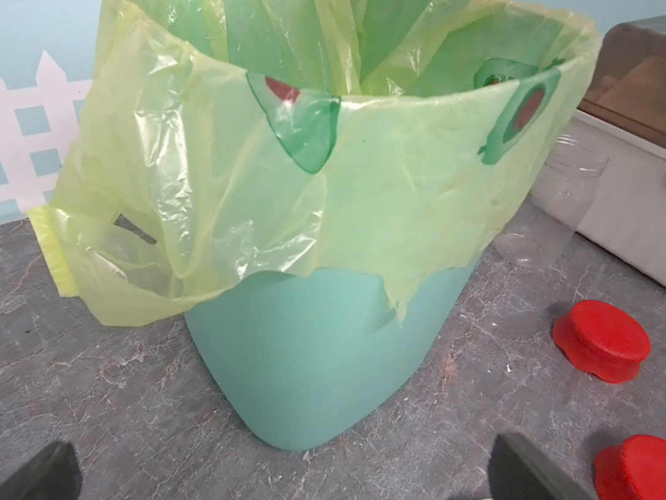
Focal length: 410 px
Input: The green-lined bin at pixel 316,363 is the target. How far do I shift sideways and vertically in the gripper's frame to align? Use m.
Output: right 0.019 m and down 0.063 m
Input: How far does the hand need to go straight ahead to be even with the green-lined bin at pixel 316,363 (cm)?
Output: about 10.0 cm
